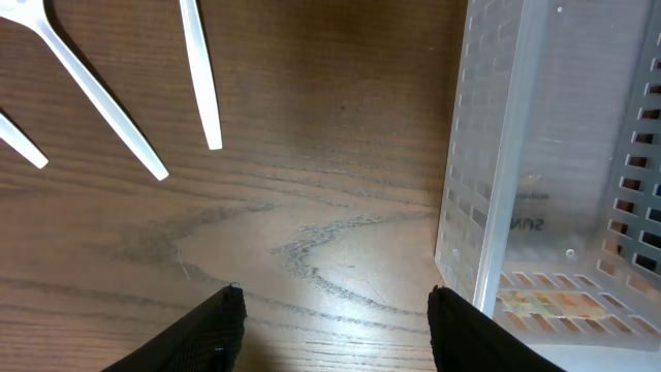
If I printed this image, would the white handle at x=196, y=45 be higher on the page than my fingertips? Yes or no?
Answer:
Yes.
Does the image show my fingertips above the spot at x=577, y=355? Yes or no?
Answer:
Yes.
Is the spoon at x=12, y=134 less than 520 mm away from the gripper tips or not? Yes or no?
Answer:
Yes.
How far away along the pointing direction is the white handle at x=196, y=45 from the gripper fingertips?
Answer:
13.4 cm.
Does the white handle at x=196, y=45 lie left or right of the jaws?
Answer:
Left.
